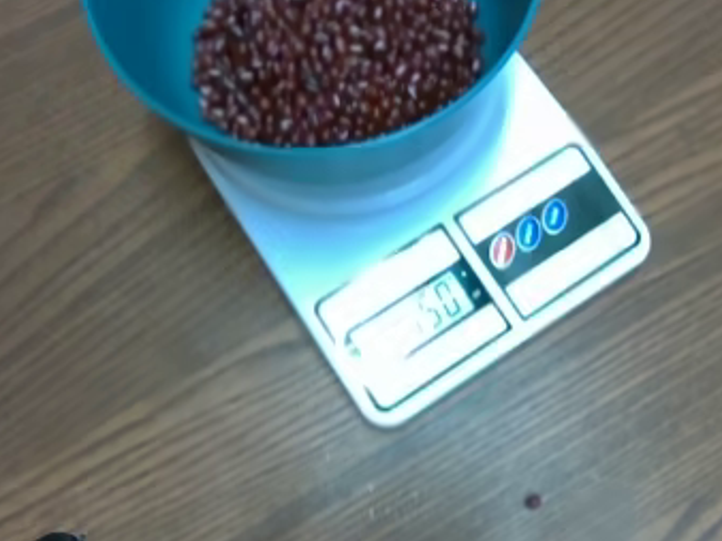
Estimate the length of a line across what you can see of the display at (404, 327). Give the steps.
Actual span ≈ 5.3 cm
Edges: (361, 355), (464, 290)
Apparent span = √((464 - 361)² + (355 - 290)²) = 122 px
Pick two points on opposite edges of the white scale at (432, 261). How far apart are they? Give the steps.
Actual span ≈ 15.1 cm
Edges: (285, 290), (564, 111)
Apparent span = √((564 - 285)² + (290 - 111)²) = 331 px
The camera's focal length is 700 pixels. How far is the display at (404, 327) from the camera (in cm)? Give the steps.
Distance = focal length · actual span / apparent span = 700 · 5.3 / 122 = 30.4 cm
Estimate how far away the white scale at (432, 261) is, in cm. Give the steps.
Distance = focal length · actual span / apparent span = 700 · 15.1 / 331 = 31.9 cm
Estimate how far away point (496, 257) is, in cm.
30.6
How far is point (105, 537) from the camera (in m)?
0.294
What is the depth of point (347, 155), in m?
0.230
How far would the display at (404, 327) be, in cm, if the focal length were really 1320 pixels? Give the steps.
Distance = focal length · actual span / apparent span = 1320 · 5.3 / 122 = 57.3 cm
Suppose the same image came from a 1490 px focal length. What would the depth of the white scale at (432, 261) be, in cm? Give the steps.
Distance = focal length · actual span / apparent span = 1490 · 15.1 / 331 = 68.0 cm
